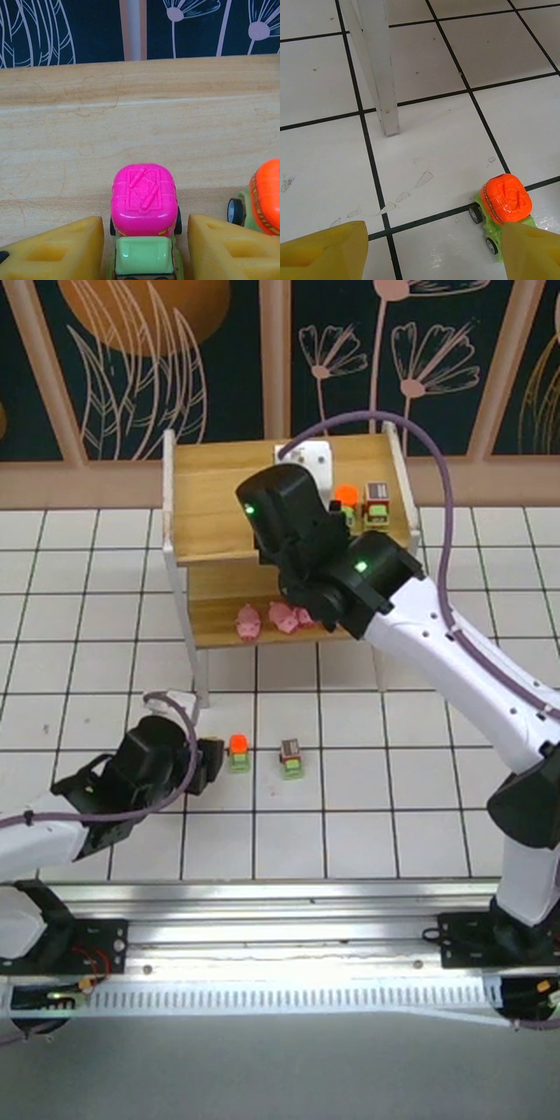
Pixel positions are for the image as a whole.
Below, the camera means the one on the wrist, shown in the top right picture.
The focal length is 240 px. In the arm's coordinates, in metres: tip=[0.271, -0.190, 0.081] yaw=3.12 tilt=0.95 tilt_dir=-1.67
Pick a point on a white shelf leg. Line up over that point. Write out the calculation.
White shelf leg: at (379, 66)
Going straight down, the gripper lands at: (421, 248)
Error right in the image ≈ -0.030 m
Error up in the image ≈ 0.083 m
Image right, in the arm's axes = (cos(yaw), sin(yaw)) = (cos(3.12), sin(3.12)) = (-1.000, 0.022)
Image up, in the arm's axes = (-sin(yaw), cos(yaw)) = (-0.022, -1.000)
Move = error right * image right + error up * image up = -0.030 * (-1.000, 0.022) + 0.083 * (-0.022, -1.000) = (0.028, -0.084) m
New position = tip + move = (0.271, -0.190) + (0.028, -0.084) = (0.299, -0.274) m
Length of the move = sqrt(0.028^2 + (-0.084)^2) = 0.089 m
Lined up before the move (within 0.02 m)? 0.089 >= 0.02, so no
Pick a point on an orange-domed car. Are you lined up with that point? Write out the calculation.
Orange-domed car: at (505, 199)
Going straight down, the gripper lands at: (421, 248)
Error right in the image ≈ 0.047 m
Error up in the image ≈ 0.025 m
Image right, in the arm's axes = (cos(yaw), sin(yaw)) = (cos(3.12), sin(3.12)) = (-1.000, 0.022)
Image up, in the arm's axes = (-sin(yaw), cos(yaw)) = (-0.022, -1.000)
Move = error right * image right + error up * image up = 0.047 * (-1.000, 0.022) + 0.025 * (-0.022, -1.000) = (-0.048, -0.024) m
New position = tip + move = (0.271, -0.190) + (-0.048, -0.024) = (0.223, -0.214) m
Length of the move = sqrt((-0.048)^2 + (-0.024)^2) = 0.054 m
Lined up (within 0.02 m)? 0.054 >= 0.02, so no
